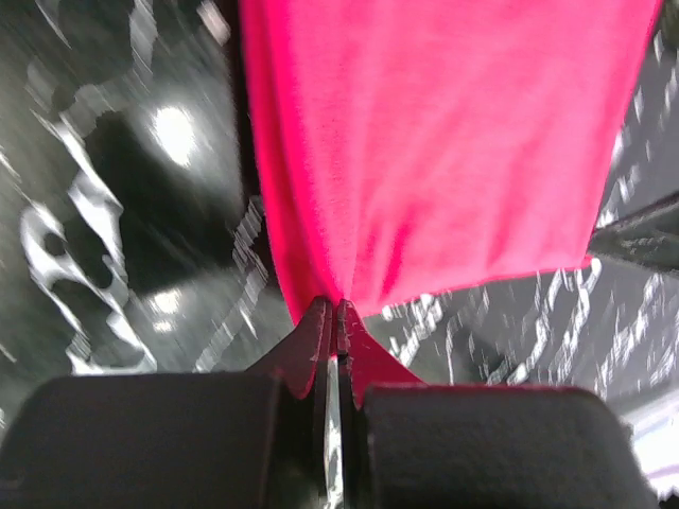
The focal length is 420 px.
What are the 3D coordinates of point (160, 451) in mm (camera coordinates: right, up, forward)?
(-13, -14, 31)

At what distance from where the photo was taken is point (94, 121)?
0.396ft

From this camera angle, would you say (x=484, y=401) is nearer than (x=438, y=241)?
Yes

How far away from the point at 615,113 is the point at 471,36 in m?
0.120

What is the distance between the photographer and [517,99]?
197 millimetres

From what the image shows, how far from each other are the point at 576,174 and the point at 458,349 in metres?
0.124

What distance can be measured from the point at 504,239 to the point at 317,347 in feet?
0.492

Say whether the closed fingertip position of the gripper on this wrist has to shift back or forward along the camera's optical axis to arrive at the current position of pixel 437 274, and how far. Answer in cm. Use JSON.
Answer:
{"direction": "forward", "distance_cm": 4.8}

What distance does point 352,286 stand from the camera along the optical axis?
17.1 centimetres

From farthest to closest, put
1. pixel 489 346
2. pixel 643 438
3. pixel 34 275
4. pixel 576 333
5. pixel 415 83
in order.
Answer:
pixel 643 438, pixel 576 333, pixel 489 346, pixel 415 83, pixel 34 275

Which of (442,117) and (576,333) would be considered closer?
(442,117)

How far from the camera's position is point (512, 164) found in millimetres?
206

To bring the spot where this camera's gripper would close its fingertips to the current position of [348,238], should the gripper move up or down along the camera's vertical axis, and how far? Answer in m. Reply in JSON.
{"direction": "up", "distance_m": 0.027}

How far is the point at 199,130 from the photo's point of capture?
0.137m

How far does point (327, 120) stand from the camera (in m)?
0.149

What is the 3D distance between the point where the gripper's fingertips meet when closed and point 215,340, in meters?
0.055

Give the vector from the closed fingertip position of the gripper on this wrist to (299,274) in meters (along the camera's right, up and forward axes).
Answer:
(-0.013, 0.013, 0.005)

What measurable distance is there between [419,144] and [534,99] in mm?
73

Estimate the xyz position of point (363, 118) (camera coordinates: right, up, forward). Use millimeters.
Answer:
(9, 54, 159)

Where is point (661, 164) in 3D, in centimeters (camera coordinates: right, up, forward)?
(25.0, 7.3, 31.9)

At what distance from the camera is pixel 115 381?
3.4 centimetres

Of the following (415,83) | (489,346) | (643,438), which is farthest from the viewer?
(643,438)

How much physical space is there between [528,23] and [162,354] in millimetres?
213

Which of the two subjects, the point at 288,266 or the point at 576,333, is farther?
the point at 576,333

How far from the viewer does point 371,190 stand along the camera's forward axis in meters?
0.169

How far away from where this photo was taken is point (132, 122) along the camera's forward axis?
12.6 cm

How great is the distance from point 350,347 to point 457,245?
0.387 feet
